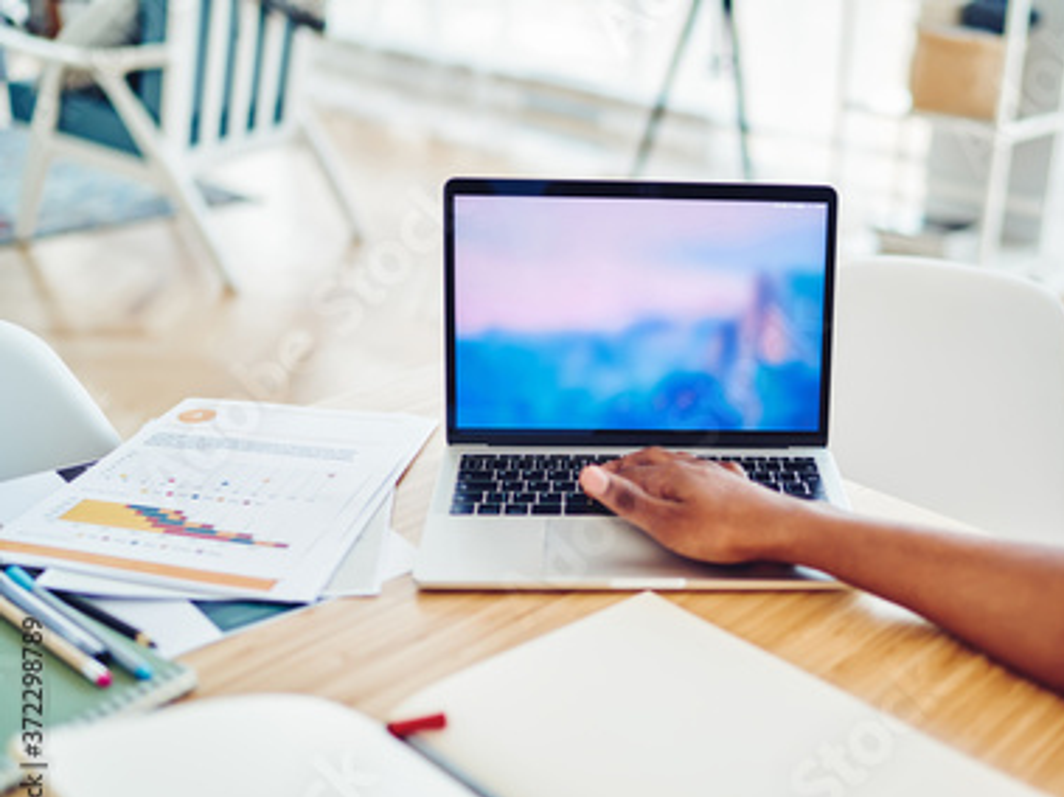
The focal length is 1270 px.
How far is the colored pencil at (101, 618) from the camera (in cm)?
87.4
